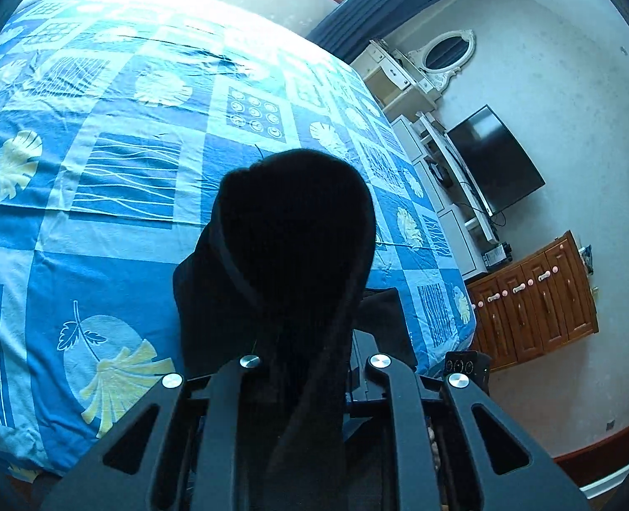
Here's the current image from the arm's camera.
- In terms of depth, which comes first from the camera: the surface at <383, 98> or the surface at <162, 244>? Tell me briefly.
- Closer: the surface at <162, 244>
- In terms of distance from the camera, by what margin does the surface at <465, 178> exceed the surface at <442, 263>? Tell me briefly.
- Around 87.2 cm deeper.
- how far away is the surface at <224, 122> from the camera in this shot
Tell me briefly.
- About 41.5 cm.
